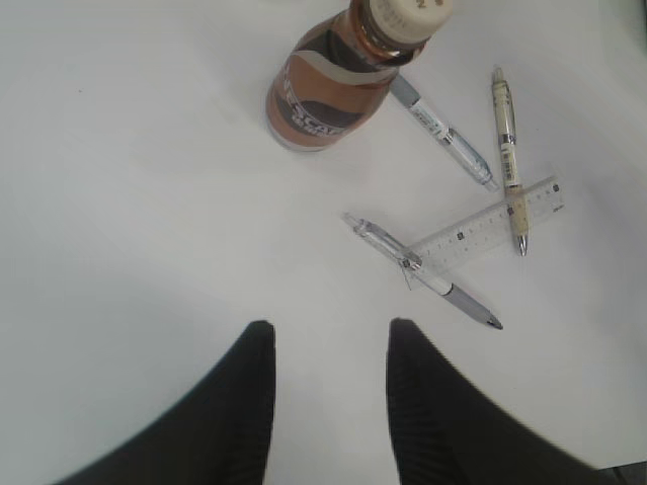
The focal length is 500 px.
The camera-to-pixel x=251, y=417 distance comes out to 0.090 m.
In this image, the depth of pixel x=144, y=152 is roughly 0.309 m.
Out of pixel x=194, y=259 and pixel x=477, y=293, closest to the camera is pixel x=194, y=259.
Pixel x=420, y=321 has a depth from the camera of 0.368 m.
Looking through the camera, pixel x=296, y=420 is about 0.331 m away.
